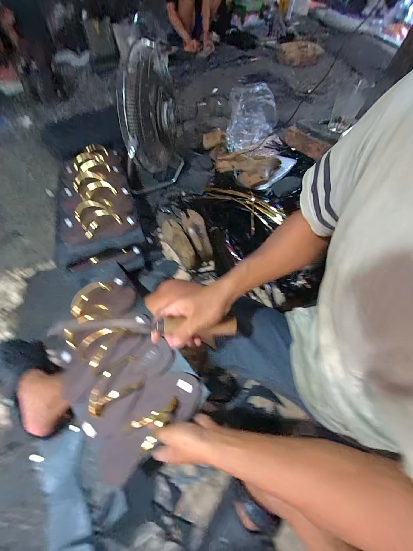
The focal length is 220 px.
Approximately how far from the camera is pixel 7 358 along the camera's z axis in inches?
19.63

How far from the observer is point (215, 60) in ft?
5.081

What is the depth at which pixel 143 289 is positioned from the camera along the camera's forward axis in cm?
58.4

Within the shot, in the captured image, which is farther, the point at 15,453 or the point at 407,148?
the point at 15,453

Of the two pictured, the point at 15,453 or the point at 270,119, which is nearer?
the point at 15,453

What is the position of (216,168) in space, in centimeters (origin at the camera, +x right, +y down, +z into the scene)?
(3.6, -50.0, 99.5)

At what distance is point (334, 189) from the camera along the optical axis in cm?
29.4

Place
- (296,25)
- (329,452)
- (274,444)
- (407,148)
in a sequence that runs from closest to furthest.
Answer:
(407,148) < (329,452) < (274,444) < (296,25)

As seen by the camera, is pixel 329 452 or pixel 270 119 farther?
pixel 270 119

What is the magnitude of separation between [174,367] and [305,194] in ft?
1.298

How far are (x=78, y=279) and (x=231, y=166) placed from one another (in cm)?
80.0

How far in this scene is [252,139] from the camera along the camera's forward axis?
107.5 centimetres

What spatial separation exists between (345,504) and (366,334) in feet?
0.639

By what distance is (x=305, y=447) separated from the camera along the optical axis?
12.14 inches

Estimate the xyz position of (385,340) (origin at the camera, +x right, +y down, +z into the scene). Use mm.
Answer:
(166, 60, 215)

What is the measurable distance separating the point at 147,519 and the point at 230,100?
156.5 cm

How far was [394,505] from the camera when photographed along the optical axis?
0.236 m

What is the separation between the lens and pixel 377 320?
22.0cm

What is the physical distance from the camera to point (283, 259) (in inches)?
14.91

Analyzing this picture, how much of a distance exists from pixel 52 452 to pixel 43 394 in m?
0.148

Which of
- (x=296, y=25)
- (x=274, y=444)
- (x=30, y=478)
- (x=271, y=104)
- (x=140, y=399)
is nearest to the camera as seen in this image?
(x=274, y=444)

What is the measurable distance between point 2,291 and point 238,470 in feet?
2.791

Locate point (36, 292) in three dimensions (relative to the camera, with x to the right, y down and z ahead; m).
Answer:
(-0.577, 0.056, 0.696)
